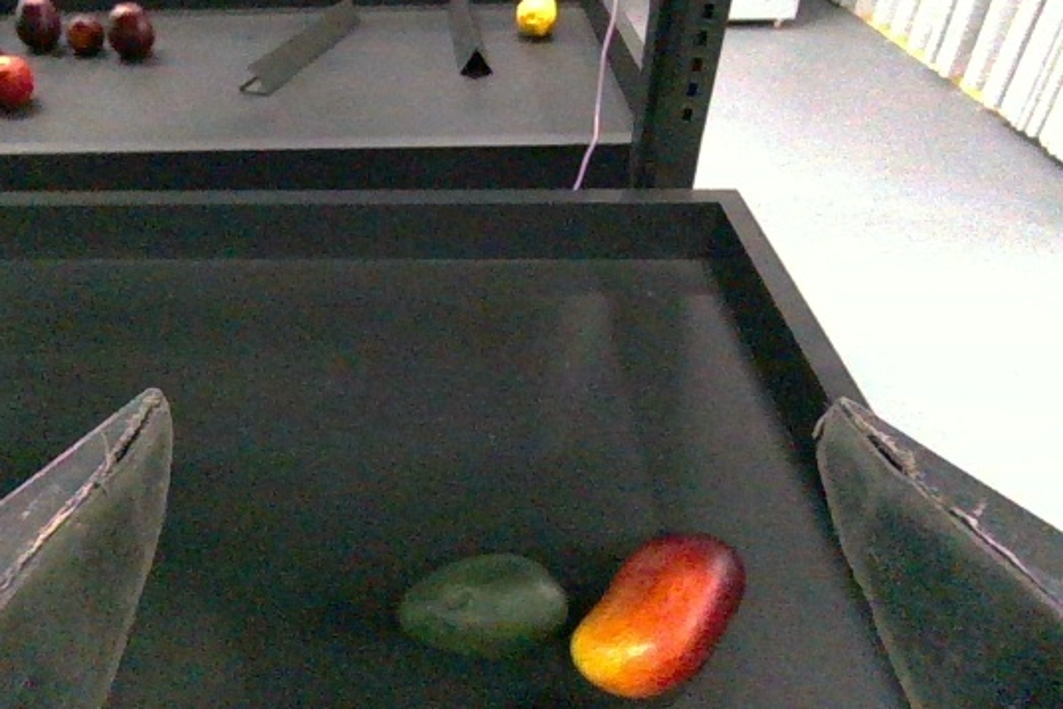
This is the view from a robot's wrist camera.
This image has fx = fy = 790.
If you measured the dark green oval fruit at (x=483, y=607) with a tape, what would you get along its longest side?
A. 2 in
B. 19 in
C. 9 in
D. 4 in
D.
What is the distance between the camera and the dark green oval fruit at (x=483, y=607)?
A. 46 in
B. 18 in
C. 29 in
B.
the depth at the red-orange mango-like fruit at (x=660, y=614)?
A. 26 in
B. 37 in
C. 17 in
C.
